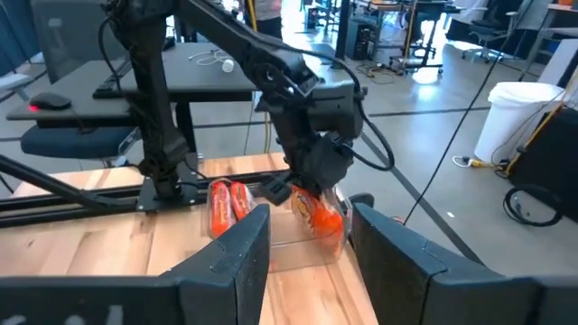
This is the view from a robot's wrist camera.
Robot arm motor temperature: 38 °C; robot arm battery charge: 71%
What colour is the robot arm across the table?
The robot arm across the table is black.
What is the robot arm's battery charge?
The robot arm's battery charge is 71%.
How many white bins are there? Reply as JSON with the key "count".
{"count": 1}
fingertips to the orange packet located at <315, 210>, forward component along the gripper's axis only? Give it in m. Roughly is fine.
0.35 m
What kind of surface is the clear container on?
The clear container is on a light wooden tabletop.
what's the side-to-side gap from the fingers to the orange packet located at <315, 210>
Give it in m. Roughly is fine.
right by 0.04 m
